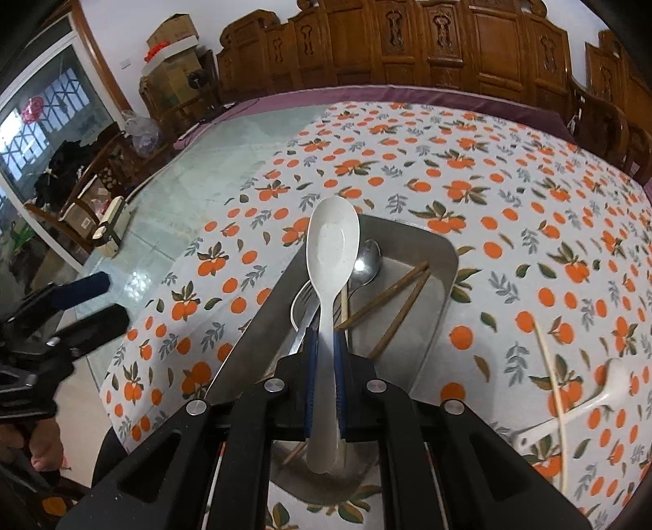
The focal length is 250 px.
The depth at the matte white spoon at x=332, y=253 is 150 mm.
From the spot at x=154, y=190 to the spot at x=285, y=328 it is 650 mm.
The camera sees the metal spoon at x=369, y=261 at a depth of 225 mm.
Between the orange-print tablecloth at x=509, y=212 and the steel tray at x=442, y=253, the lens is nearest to the steel tray.
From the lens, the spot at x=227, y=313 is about 258 mm away.
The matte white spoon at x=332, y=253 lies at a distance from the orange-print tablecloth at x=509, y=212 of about 243 mm.
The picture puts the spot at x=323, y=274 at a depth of 146 mm.
